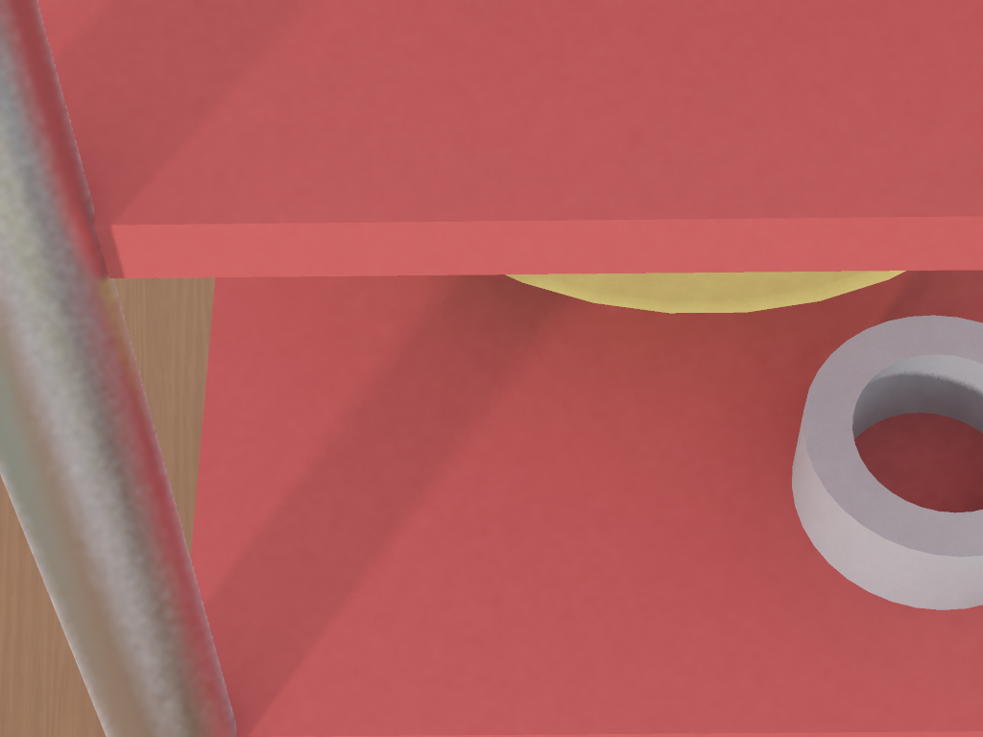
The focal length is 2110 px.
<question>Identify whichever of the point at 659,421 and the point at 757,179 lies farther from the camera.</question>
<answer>the point at 659,421</answer>
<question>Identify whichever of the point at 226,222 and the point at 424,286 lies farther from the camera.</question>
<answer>the point at 424,286</answer>
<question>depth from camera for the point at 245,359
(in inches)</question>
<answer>15.5 in</answer>
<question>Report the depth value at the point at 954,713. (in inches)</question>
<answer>13.9 in</answer>
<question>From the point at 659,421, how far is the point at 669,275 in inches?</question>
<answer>1.1 in</answer>
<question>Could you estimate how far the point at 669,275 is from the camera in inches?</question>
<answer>15.1 in</answer>
